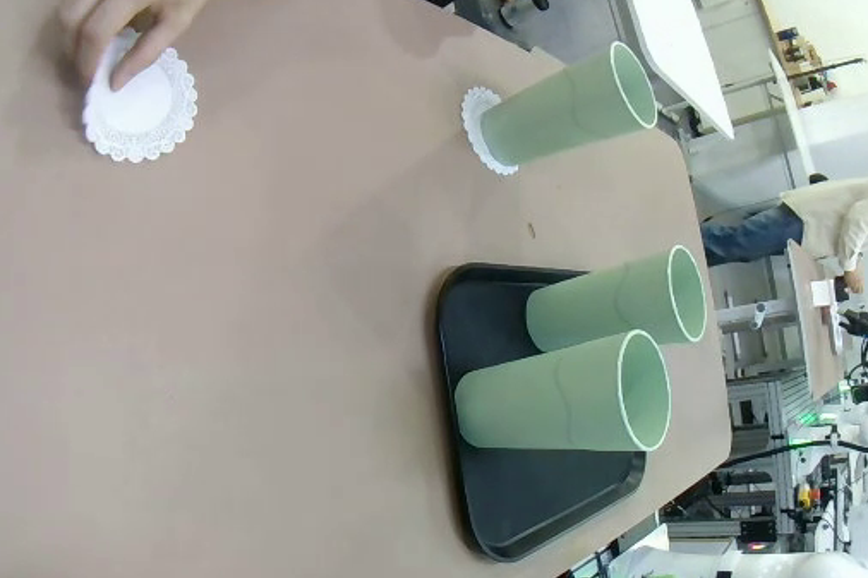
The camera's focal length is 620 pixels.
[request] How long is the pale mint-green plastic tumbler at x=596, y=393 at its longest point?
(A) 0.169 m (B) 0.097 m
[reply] A
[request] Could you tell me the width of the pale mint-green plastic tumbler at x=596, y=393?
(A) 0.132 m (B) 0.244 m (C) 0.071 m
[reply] C
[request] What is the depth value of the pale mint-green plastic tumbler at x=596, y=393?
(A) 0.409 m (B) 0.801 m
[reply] A
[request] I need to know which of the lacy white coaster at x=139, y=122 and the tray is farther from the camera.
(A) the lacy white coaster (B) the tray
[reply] B
